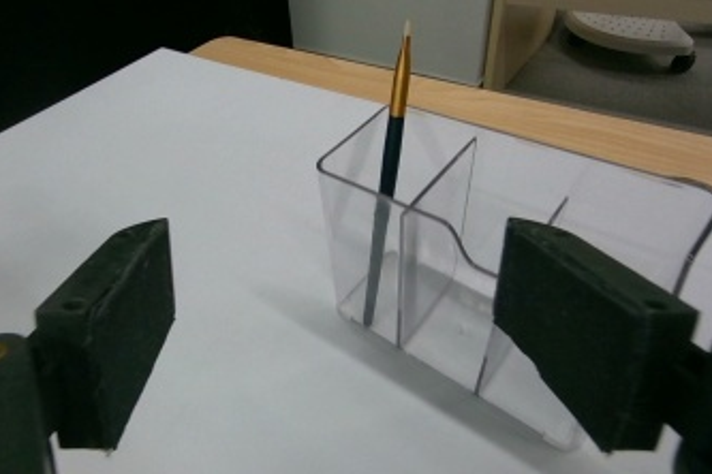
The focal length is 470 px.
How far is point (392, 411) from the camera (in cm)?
21.3
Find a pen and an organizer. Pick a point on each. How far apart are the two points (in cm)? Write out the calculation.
Pen: pixel (394, 156), depth ≈ 21.3 cm
Organizer: pixel (482, 176), depth ≈ 20.7 cm
Difference across the image ≈ 3.9 cm
Depth difference = 21.3 − 20.7 = 0.6 cm
Straight-line distance = √(difference across the image² + depth difference²) = √(3.9² + 0.6²) = 3.9 cm
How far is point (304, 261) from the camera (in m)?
0.288
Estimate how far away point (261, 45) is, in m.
0.599
